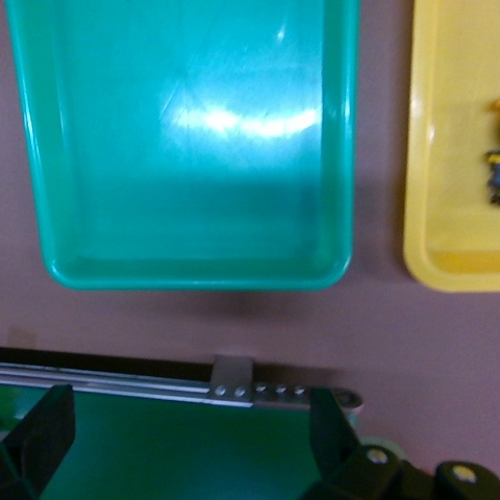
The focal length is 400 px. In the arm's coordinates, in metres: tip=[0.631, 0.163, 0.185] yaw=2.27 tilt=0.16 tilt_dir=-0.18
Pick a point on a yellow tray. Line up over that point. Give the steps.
Yellow tray: pixel (482, 51)
Where the gripper would land: (232, 281)
Offset right in the image ≈ 0.180 m
Offset up in the image ≈ 0.170 m
Image right, in the arm's axes = (cos(yaw), sin(yaw)) = (cos(2.27), sin(2.27)) = (-0.644, 0.765)
Image up, in the arm's axes = (-sin(yaw), cos(yaw)) = (-0.765, -0.644)
Move = offset right × image right + offset up × image up = 0.180 × (-0.644, 0.765) + 0.170 × (-0.765, -0.644) = (-0.246, 0.028) m
Target = tip + move = (0.631, 0.163) + (-0.246, 0.028) = (0.385, 0.191) m
Distance to move = √((-0.246)² + 0.028²) = 0.248 m
Lined up before the move (within 0.02 m)? 0.248 ≥ 0.02, so no
